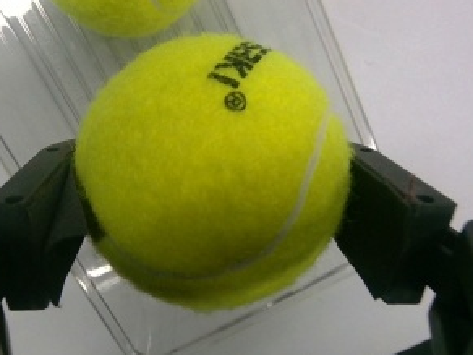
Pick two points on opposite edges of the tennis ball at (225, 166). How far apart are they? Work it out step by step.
True size ≈ 6.4 cm
Edges: (88, 208), (344, 131)
Apparent size = √((344 − 88)² + (208 − 131)²) = 267 px
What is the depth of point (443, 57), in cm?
17.6
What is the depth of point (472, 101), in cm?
18.2
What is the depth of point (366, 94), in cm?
17.7
